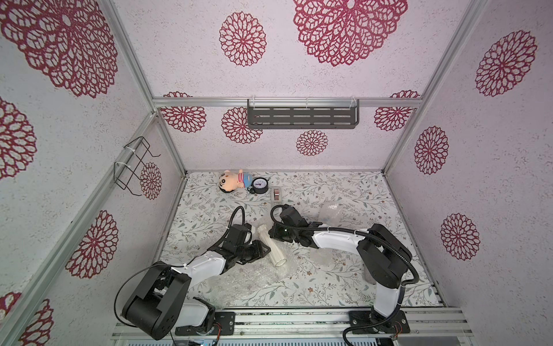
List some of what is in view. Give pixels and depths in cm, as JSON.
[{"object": "plush boy doll", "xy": [228, 182], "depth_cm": 108.3}, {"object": "black alarm clock", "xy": [259, 185], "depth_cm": 113.7}]
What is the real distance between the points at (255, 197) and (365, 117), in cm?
66.7
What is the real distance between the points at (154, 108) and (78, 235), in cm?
61.1
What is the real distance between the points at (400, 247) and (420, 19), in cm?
78.7
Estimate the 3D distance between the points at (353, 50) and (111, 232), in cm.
109.4
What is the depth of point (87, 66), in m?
0.638
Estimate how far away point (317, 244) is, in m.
0.664
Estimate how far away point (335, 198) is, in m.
1.123
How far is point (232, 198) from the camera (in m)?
1.124
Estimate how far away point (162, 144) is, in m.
1.071
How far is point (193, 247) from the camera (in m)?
0.948
